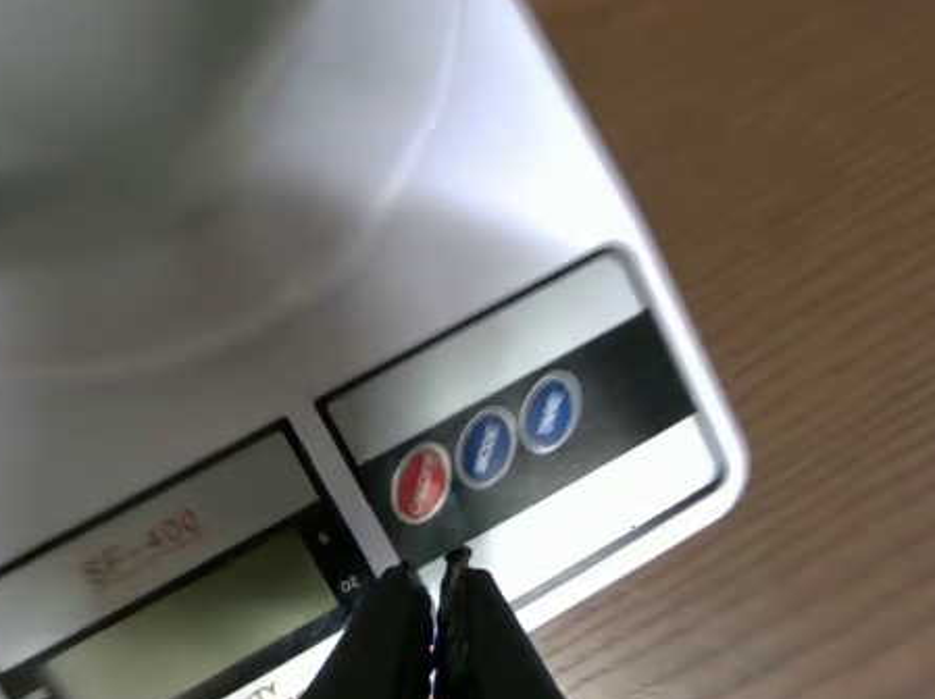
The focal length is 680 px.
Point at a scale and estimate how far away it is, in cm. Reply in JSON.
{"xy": [584, 184], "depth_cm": 13.5}
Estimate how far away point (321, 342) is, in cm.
12.8
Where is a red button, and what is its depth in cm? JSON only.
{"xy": [423, 483], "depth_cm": 13.2}
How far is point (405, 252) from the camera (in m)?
0.13
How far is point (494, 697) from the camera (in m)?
0.06
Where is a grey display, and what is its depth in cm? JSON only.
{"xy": [186, 620], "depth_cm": 12.6}
